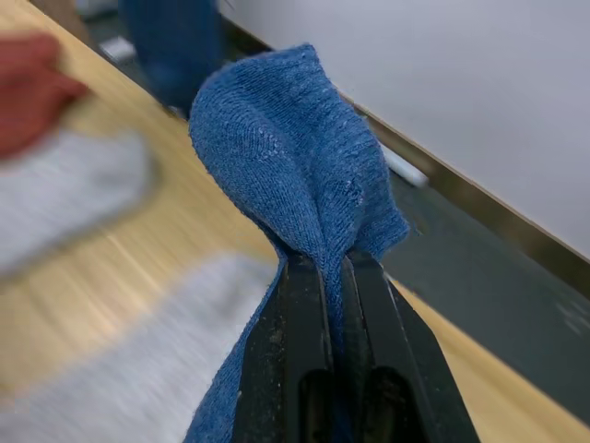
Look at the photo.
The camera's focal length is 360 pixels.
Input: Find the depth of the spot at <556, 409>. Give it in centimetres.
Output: 19.4 centimetres
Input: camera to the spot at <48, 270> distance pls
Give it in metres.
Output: 0.221 metres
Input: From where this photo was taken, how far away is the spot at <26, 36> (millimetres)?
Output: 335 millimetres
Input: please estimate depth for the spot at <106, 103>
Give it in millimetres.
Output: 309 millimetres
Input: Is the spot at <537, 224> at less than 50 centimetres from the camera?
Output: no
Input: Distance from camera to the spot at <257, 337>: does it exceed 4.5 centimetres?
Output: yes
